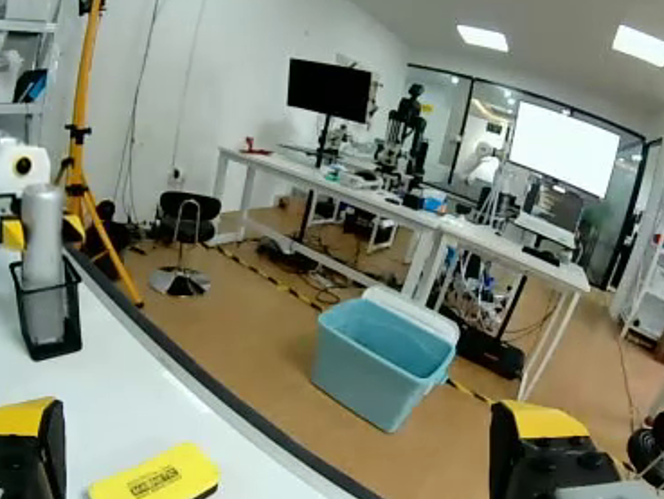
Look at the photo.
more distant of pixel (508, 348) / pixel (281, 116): Pixel (281, 116)
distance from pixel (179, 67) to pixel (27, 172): 2.6 meters
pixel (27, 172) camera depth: 0.3 meters
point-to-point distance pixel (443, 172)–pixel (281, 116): 3.0 meters
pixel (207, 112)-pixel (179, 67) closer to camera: Pixel (179, 67)
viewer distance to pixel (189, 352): 1.6 meters
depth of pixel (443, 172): 5.6 meters
